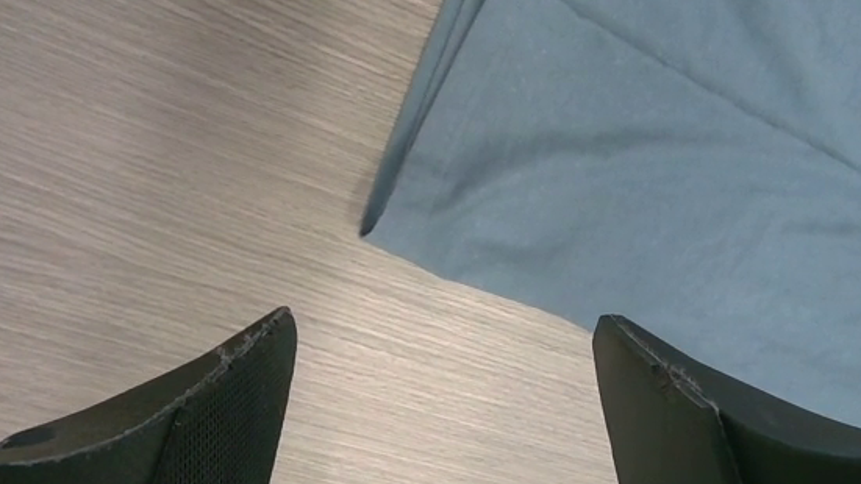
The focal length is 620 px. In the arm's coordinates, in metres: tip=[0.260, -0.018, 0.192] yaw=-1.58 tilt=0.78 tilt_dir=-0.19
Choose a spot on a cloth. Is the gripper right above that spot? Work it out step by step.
Cloth: at (678, 121)
Going straight down, the gripper lands at: (393, 246)
Offset right in the picture ≈ 0.158 m
Offset up in the picture ≈ 0.068 m
Picture right, in the arm's axes = (cos(yaw), sin(yaw)) = (cos(-1.58), sin(-1.58)) = (-0.009, -1.000)
Picture up, in the arm's axes = (-sin(yaw), cos(yaw)) = (1.000, -0.009)
Move = offset right × picture right + offset up × picture up = 0.158 × (-0.009, -1.000) + 0.068 × (1.000, -0.009) = (0.067, -0.159) m
Target = tip + move = (0.260, -0.018) + (0.067, -0.159) = (0.327, -0.177) m
Distance to move = √(0.067² + (-0.159)²) = 0.173 m
Lined up (within 0.02 m)? 0.173 ≥ 0.02, so no
